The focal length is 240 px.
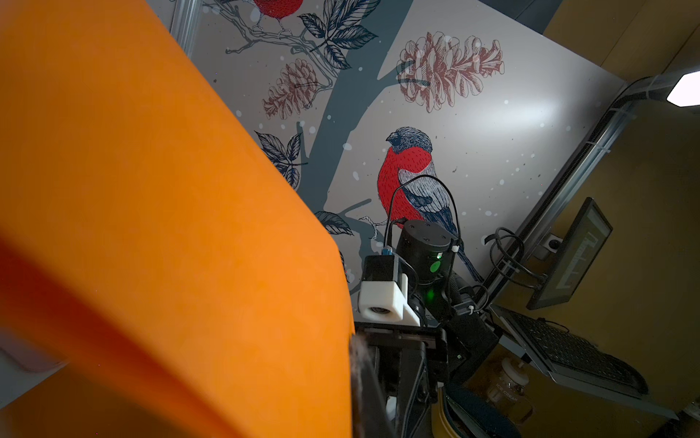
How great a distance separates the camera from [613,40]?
645 millimetres

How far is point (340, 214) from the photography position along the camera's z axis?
71.9 centimetres

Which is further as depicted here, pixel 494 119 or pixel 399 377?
pixel 494 119

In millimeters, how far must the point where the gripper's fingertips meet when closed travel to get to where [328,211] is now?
632

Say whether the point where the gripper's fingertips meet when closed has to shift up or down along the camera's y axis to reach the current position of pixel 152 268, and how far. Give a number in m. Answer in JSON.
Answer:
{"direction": "up", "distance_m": 0.041}

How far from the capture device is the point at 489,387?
31.02 inches

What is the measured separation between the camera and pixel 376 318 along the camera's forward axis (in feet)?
0.703

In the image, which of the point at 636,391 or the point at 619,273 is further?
the point at 619,273

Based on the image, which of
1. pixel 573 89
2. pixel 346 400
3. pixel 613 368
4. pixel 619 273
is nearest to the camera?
pixel 346 400

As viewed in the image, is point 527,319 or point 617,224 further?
point 617,224

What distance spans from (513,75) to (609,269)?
573mm

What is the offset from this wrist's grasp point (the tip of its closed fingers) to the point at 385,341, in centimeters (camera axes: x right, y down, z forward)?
(3.6, 6.6, 14.5)

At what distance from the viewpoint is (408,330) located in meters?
0.248

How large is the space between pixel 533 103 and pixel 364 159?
0.415 m

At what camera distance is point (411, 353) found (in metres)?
0.226

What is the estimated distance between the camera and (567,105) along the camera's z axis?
565 mm

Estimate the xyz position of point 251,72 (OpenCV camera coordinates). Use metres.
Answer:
(-0.260, -0.354, 0.657)

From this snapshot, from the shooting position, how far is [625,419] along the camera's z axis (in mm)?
762

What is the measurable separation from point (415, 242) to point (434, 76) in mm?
481

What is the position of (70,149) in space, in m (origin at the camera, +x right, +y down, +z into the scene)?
(-0.047, -0.010, 0.041)

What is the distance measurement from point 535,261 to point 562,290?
8.2 centimetres

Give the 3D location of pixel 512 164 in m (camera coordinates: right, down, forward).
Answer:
(0.412, -0.116, 0.615)

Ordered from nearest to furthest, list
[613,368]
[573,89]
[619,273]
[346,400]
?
[346,400], [573,89], [613,368], [619,273]

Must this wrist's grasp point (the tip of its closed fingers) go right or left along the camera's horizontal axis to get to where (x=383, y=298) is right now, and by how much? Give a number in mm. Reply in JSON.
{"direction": "right", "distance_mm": 28}

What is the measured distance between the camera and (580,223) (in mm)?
454

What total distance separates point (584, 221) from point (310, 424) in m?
0.613

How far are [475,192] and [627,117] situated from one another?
0.324 m
